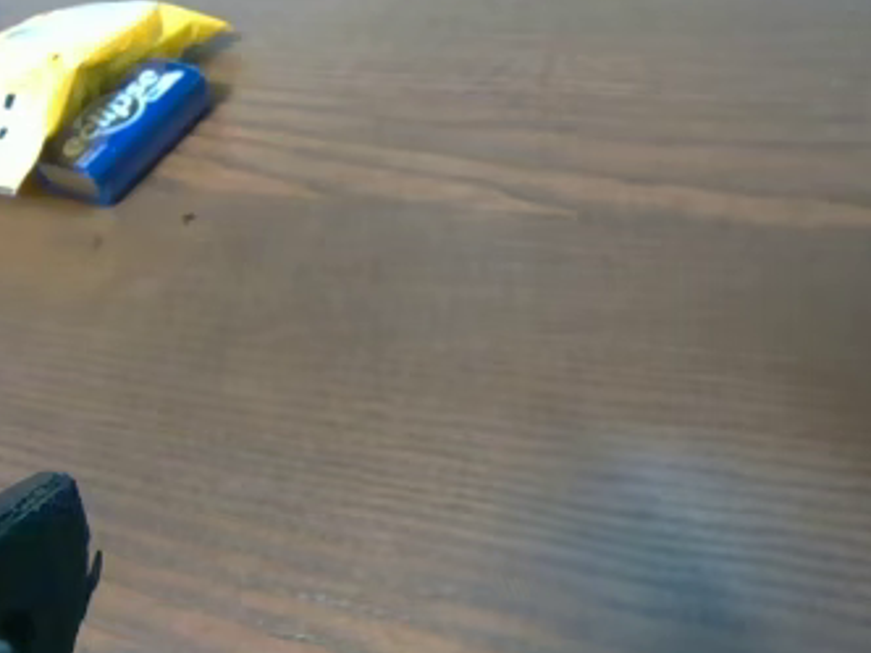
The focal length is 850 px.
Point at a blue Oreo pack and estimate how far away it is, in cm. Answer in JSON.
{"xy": [106, 150], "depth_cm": 35.8}
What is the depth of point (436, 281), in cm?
31.0
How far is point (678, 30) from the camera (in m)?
0.412
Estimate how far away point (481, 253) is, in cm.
31.9
